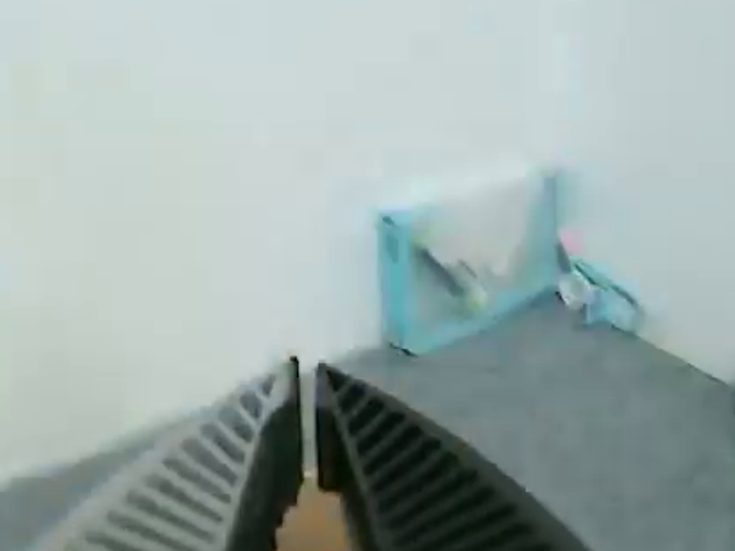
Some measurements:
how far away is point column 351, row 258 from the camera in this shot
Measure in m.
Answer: Roughly 0.622 metres.
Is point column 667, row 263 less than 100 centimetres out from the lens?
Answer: yes
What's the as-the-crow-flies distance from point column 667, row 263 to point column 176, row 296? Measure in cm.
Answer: Looks like 40.0 centimetres.
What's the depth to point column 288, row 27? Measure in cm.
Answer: 51.1 centimetres or so.
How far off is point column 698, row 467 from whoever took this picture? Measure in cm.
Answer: Point column 698, row 467 sits about 54.6 centimetres away.
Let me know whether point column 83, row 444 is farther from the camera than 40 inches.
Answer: no
